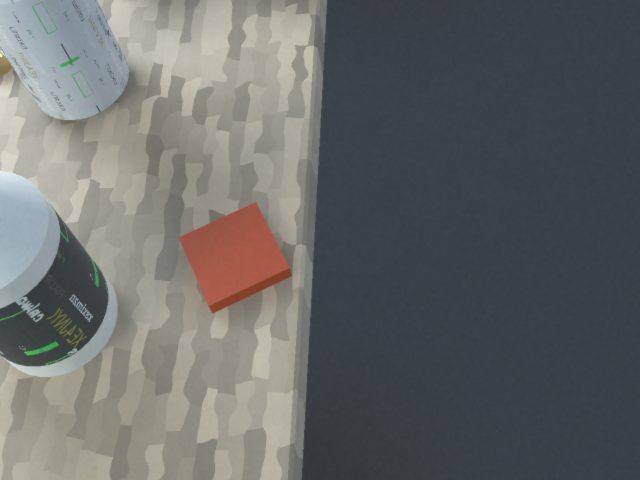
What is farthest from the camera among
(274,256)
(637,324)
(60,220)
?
(637,324)

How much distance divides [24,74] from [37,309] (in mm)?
165

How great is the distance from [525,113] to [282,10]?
97.9 centimetres

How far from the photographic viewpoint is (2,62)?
56.4cm

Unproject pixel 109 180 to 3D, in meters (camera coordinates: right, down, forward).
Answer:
(-0.123, -0.035, 0.519)

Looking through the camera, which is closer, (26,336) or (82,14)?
(26,336)

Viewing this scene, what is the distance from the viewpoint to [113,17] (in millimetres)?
583

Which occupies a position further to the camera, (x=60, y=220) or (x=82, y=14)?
(x=82, y=14)

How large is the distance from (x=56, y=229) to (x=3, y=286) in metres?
0.037

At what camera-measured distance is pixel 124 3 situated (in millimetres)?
588

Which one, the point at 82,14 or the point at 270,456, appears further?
the point at 82,14

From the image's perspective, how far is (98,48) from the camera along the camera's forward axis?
0.507m

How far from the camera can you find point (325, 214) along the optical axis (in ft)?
4.689

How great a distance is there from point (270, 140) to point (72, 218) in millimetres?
122

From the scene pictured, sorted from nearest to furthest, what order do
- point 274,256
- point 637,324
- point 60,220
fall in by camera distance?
point 60,220, point 274,256, point 637,324

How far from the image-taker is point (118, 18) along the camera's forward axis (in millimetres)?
582

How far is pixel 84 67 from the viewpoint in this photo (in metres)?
0.506

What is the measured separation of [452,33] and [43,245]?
50.83 inches

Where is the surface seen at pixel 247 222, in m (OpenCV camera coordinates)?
(-0.039, -0.009, 0.481)

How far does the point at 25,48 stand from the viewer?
482mm

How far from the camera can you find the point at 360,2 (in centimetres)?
164.1

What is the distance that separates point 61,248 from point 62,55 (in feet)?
0.448

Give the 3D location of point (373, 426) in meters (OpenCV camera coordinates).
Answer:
(0.075, 0.262, 1.250)
